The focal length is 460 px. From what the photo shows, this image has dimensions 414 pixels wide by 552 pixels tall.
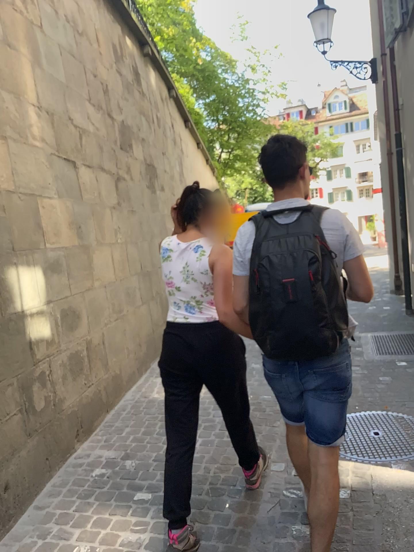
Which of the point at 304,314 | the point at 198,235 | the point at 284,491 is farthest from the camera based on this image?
the point at 284,491

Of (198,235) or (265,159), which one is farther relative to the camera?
(198,235)

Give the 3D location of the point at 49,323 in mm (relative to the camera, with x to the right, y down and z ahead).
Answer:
(-1024, 318, 3004)

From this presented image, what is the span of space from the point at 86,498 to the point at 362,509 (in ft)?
4.77

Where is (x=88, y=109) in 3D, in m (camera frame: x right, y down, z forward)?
(-1.09, -1.50, 4.23)

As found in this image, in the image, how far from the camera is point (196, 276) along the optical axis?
2049mm

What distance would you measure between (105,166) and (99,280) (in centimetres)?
120

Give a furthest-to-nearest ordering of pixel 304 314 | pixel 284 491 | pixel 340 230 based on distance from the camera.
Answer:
1. pixel 284 491
2. pixel 340 230
3. pixel 304 314

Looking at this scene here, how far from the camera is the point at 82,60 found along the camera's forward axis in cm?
429

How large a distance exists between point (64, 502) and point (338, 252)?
201 cm

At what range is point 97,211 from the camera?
4070 millimetres

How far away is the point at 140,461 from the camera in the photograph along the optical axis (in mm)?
2904

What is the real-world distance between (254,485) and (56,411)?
4.34 feet

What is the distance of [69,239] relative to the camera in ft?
11.2

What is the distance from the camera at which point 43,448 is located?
2.76 meters

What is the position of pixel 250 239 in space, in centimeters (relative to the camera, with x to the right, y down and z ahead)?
(16, -13, 175)

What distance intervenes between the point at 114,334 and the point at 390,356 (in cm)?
265

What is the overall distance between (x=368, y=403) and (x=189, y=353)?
218cm

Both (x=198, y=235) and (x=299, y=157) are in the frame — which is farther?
(x=198, y=235)

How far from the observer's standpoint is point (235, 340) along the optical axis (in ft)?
6.94

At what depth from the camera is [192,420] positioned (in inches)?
83.9

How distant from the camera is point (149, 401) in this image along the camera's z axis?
396 centimetres
